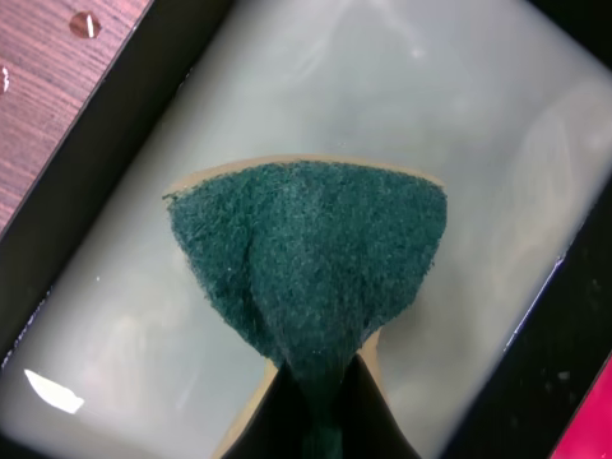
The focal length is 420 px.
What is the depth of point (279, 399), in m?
0.071
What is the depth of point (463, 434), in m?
0.175
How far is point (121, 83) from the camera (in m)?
0.121
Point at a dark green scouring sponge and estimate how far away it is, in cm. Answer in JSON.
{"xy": [309, 235], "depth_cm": 7.9}
